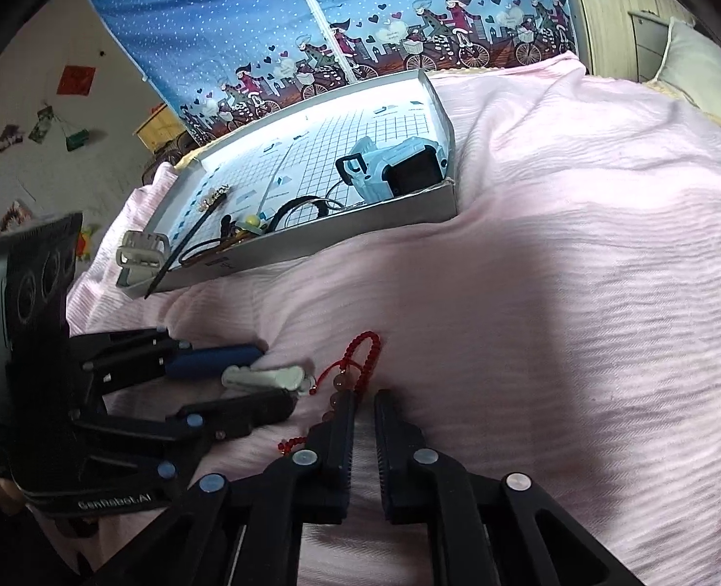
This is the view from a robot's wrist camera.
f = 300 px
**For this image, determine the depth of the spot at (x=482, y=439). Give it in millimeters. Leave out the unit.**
91

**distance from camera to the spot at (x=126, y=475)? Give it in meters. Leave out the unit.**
0.067

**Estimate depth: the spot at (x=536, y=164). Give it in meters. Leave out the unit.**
0.162

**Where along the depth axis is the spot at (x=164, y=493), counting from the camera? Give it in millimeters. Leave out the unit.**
70

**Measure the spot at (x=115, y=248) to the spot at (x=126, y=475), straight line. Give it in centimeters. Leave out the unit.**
42.2

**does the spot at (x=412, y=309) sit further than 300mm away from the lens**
no

